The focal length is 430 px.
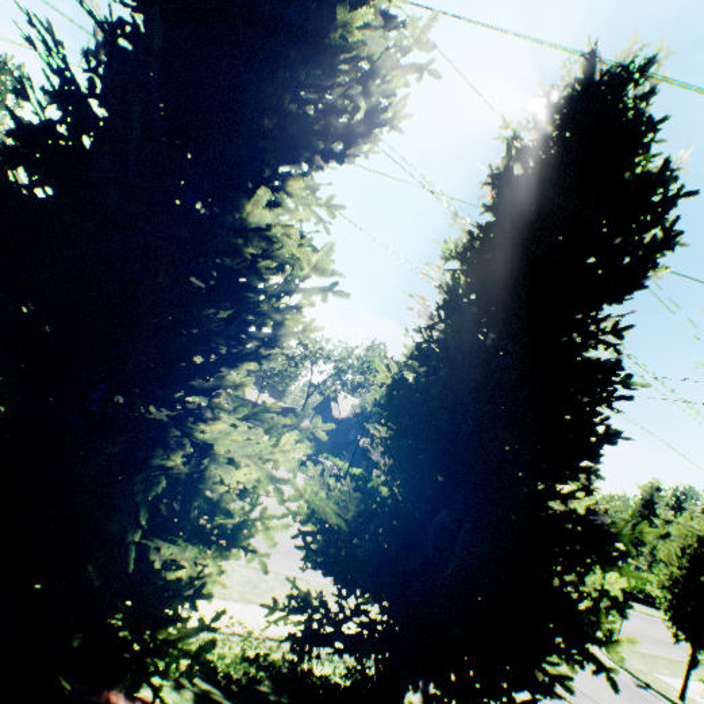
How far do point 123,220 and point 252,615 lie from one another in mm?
7330

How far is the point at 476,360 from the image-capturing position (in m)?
7.25

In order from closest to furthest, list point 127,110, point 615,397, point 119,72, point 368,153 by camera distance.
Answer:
point 119,72
point 127,110
point 615,397
point 368,153

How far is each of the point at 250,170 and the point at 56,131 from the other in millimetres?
1671

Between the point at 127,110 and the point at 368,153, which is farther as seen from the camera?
the point at 368,153

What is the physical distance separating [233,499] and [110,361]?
68.5 inches

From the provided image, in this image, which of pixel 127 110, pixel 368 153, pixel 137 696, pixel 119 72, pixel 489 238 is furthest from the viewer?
pixel 489 238

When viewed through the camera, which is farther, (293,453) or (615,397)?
(615,397)

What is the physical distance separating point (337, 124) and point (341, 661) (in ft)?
28.7

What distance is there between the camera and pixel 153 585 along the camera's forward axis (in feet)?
11.8

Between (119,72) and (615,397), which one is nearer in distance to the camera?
(119,72)

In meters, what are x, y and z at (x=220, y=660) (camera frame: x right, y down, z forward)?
(-1.86, 4.40, 5.89)

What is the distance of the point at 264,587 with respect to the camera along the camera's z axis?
9378mm

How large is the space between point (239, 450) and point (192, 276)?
2035 millimetres

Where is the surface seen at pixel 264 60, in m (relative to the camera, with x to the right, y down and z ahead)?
(-0.82, -2.71, 4.18)

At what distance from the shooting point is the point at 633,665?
52.4ft

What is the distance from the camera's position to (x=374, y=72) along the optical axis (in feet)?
16.4

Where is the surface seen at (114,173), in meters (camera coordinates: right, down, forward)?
(-1.84, -1.37, 3.40)

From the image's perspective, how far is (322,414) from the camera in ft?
227

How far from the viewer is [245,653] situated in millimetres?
6452

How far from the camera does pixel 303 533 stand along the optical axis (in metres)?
6.39

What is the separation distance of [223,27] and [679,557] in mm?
20236

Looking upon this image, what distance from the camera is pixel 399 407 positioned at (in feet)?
22.7
